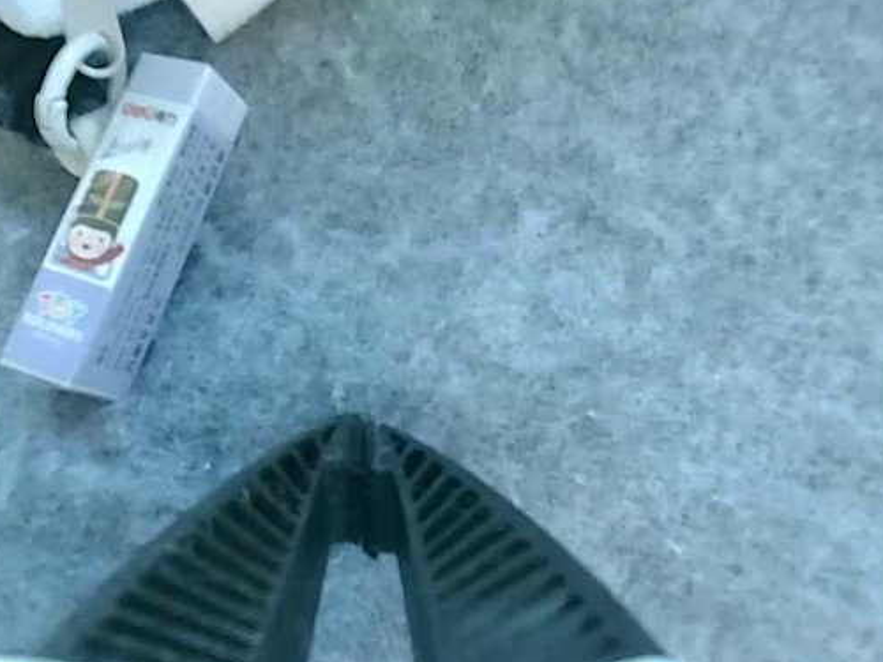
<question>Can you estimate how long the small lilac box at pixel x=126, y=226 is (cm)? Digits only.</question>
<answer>5.9</answer>
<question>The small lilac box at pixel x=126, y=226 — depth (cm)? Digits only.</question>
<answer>13.3</answer>
